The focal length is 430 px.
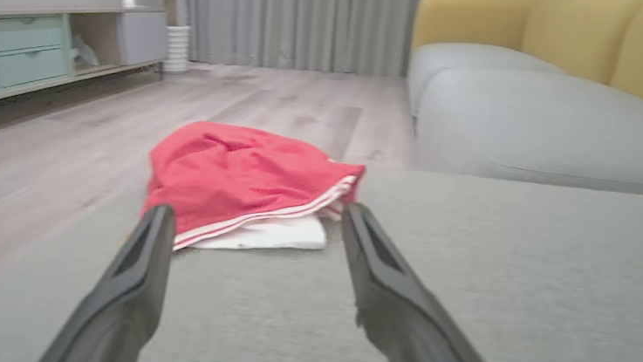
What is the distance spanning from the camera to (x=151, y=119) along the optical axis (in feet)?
6.654

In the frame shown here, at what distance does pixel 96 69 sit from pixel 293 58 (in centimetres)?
190.3

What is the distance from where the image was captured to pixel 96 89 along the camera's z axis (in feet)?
8.346

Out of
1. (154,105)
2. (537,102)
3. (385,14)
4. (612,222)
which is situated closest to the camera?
(612,222)

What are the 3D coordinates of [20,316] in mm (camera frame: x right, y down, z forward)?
(-196, 89, 251)

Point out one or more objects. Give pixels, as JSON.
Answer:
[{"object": "garment", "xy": [243, 181]}]

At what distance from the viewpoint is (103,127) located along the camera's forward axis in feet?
6.025

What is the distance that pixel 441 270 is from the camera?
0.320 m

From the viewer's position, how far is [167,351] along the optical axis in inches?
9.27

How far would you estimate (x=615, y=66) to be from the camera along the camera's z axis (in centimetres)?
162.6

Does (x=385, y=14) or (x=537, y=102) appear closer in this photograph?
(x=537, y=102)

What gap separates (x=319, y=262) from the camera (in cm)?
31.9

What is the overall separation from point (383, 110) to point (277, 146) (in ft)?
6.862

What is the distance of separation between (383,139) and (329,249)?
5.503 ft

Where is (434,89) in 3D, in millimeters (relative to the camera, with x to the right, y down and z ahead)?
(369, -306, 1495)

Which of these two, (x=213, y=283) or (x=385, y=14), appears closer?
(x=213, y=283)

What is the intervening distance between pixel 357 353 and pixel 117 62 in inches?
106.67

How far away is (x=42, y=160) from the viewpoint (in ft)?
4.687
